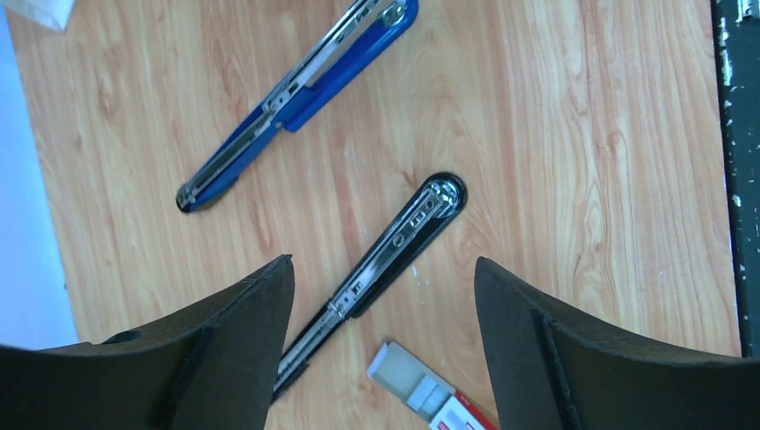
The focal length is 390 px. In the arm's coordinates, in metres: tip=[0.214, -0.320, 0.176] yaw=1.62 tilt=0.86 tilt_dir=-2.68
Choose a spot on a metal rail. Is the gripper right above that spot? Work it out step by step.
Metal rail: pixel (394, 242)
Where the gripper would land: (474, 219)
Error right in the picture ≈ -0.053 m
Error up in the picture ≈ -0.018 m
Picture right, in the arm's axes = (cos(yaw), sin(yaw)) = (cos(1.62), sin(1.62)) = (-0.049, 0.999)
Picture up, in the arm's axes = (-sin(yaw), cos(yaw)) = (-0.999, -0.049)
Move = error right · picture right + error up · picture up = -0.053 · (-0.049, 0.999) + (-0.018) · (-0.999, -0.049) = (0.021, -0.052) m
Target = tip + move = (0.214, -0.320) + (0.021, -0.052) = (0.235, -0.372) m
Length of the move = √(0.021² + (-0.052)²) = 0.056 m
Lined up (within 0.02 m)? 0.056 ≥ 0.02, so no
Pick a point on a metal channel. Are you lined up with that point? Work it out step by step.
Metal channel: pixel (296, 90)
Where the gripper would land: (474, 219)
Error right in the picture ≈ -0.138 m
Error up in the picture ≈ 0.099 m
Picture right, in the arm's axes = (cos(yaw), sin(yaw)) = (cos(1.62), sin(1.62)) = (-0.049, 0.999)
Picture up, in the arm's axes = (-sin(yaw), cos(yaw)) = (-0.999, -0.049)
Move = error right · picture right + error up · picture up = -0.138 · (-0.049, 0.999) + 0.099 · (-0.999, -0.049) = (-0.092, -0.143) m
Target = tip + move = (0.214, -0.320) + (-0.092, -0.143) = (0.122, -0.463) m
Length of the move = √((-0.092)² + (-0.143)²) = 0.170 m
Lined up (within 0.02 m)? 0.170 ≥ 0.02, so no
